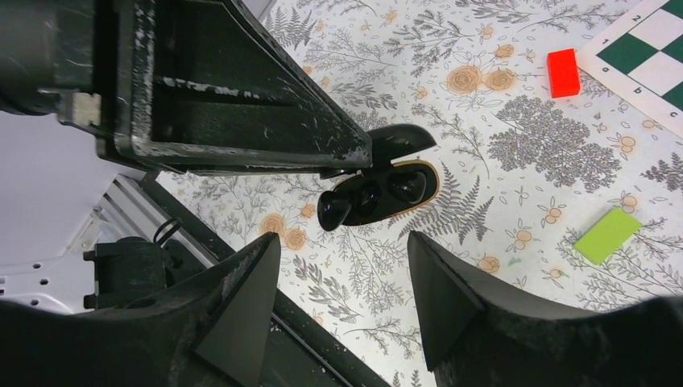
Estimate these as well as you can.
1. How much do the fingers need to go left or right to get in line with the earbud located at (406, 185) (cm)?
About 2.9 centimetres right, I think.
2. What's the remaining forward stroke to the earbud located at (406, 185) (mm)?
Something like 24 millimetres.
